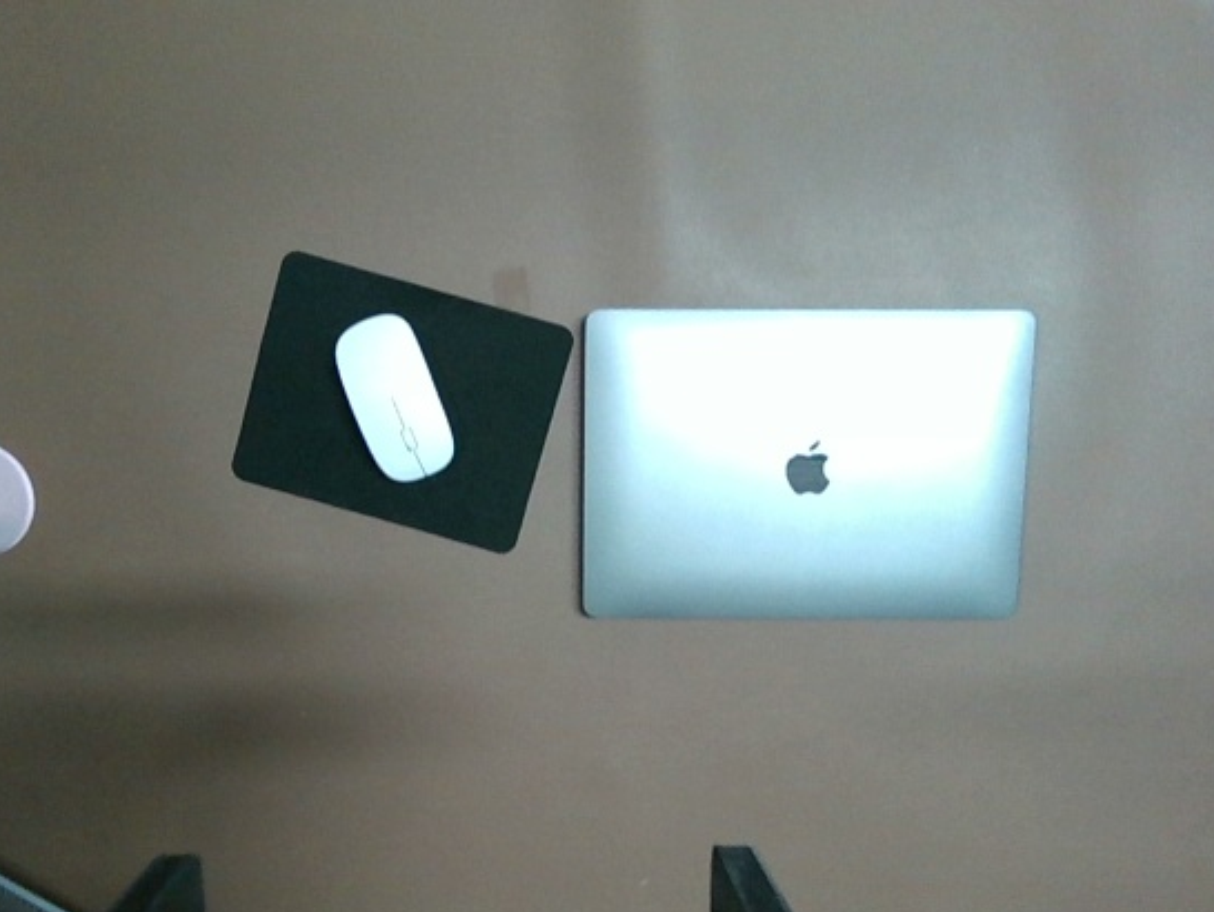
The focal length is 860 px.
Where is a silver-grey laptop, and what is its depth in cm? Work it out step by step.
Pixel: (792, 466)
Opposite edges: (585, 463), (1023, 463)
Apparent span = 1023 − 585 = 438 px
True span ≈ 30.0 cm
Distance = focal length × true span / apparent span = 860 × 30.0 / 438 = 58.9 cm
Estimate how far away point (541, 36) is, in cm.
56.6
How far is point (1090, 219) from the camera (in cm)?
57.1
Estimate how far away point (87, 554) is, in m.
0.613
